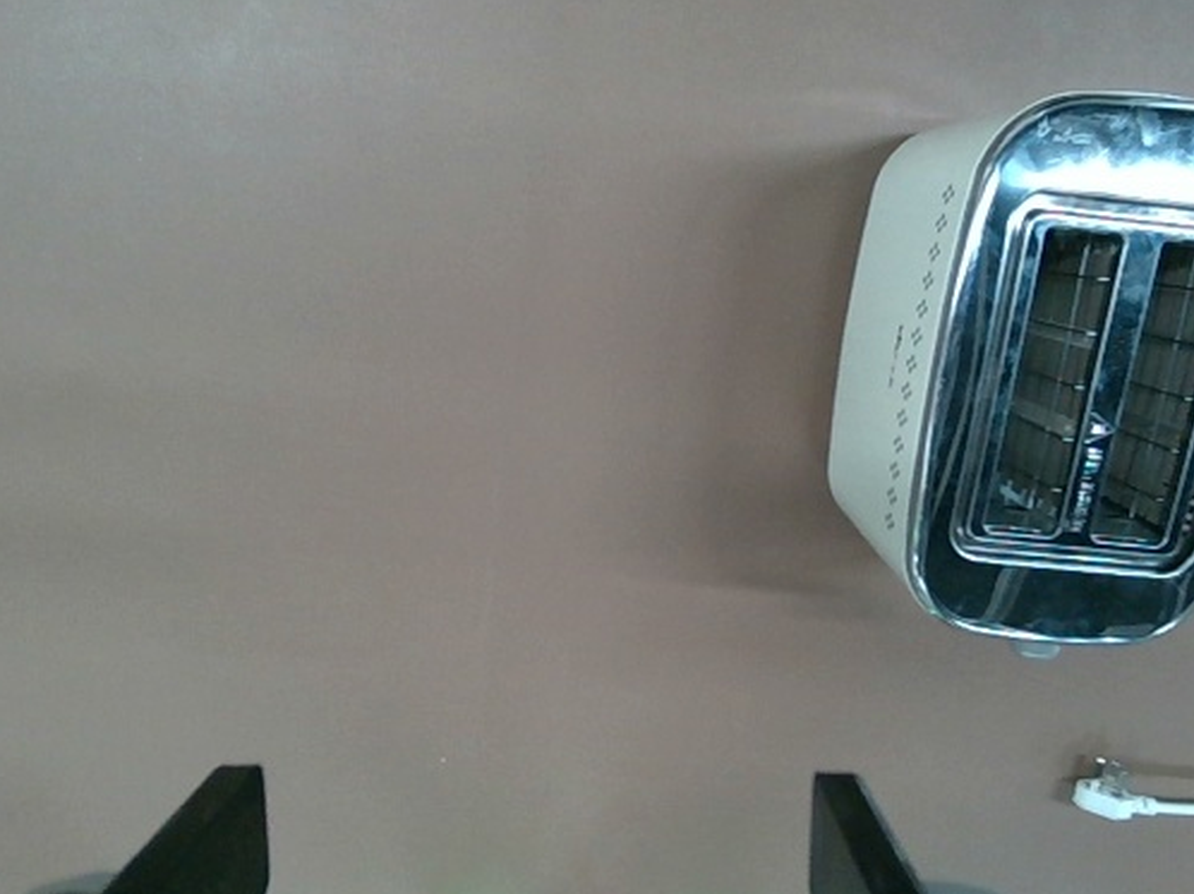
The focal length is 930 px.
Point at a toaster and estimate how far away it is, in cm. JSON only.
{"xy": [1084, 260], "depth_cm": 41.8}
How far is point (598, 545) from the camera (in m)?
0.614
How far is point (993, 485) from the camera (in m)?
0.429
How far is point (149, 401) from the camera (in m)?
0.584
